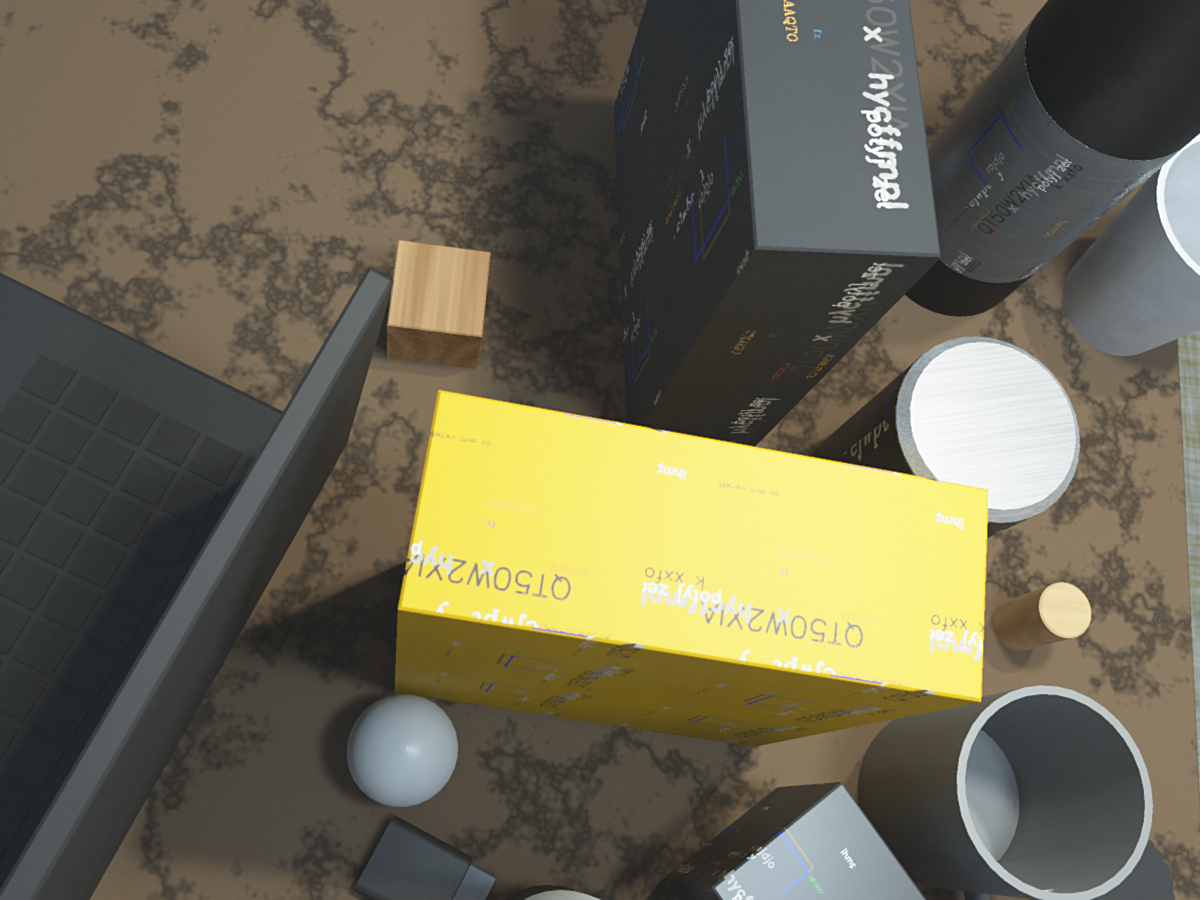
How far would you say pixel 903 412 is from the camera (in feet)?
1.502

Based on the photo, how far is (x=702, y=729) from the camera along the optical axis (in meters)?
0.481

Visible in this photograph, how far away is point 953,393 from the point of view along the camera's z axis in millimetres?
461

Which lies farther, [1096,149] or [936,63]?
[936,63]

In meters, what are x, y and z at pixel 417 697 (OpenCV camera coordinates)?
(-0.071, 0.096, 0.477)

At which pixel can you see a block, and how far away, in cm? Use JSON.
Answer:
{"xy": [437, 304], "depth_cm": 51.3}

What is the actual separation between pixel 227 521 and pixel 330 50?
34.3cm

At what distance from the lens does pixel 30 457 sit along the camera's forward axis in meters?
0.494

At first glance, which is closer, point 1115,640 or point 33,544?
point 33,544

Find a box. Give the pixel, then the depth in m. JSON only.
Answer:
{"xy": [683, 580], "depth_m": 0.317}

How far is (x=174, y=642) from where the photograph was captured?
0.304 meters

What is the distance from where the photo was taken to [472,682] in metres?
0.432

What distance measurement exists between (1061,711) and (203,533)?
1.132 ft

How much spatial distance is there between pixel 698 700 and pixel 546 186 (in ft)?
0.930

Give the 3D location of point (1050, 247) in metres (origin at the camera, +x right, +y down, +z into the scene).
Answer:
(0.194, -0.087, 0.527)

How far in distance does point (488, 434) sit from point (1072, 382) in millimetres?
382

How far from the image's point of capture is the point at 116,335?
20.28 inches

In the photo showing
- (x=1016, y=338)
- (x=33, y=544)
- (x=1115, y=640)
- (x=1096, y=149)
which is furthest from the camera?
(x=1016, y=338)

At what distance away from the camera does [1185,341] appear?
1.584 meters
